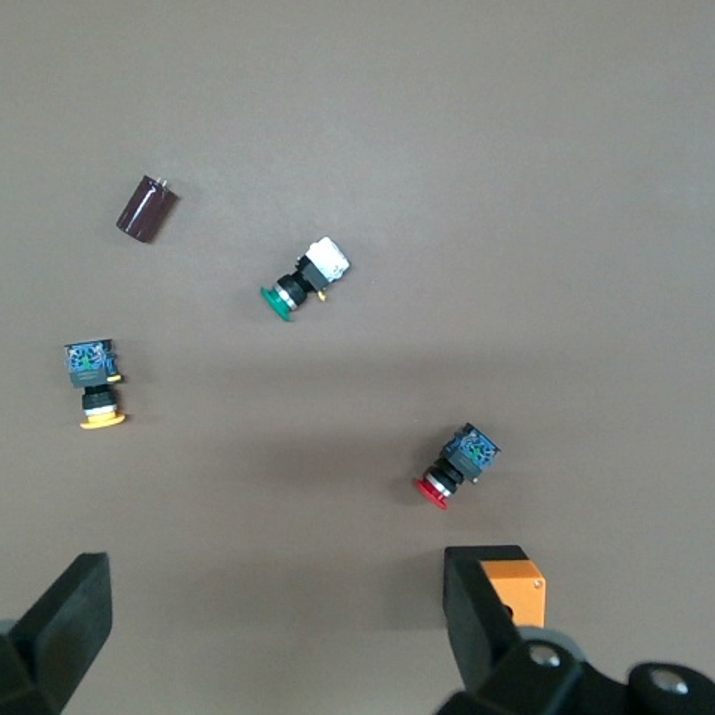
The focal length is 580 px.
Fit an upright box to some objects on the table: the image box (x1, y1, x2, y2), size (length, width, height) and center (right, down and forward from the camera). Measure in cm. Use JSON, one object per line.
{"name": "dark brown cylinder", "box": [116, 176, 179, 243], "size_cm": [5.3, 3.1, 2.7], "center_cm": [-18.2, -12.9, 49.4]}

